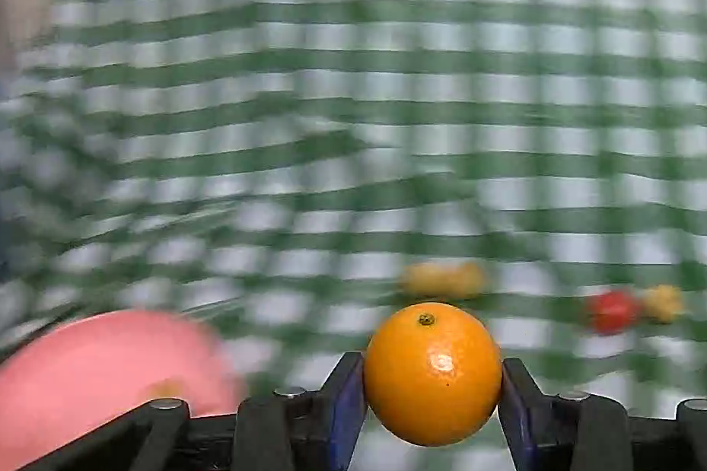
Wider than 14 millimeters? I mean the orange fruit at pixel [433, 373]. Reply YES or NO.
YES
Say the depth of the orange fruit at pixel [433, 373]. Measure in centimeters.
Somewhere near 12.1 centimeters.
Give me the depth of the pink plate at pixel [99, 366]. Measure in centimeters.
That's 31.6 centimeters.
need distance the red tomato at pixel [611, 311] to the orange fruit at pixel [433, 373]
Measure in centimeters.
About 24.4 centimeters.
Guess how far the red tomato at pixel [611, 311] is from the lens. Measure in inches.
I'd say 13.3 inches.
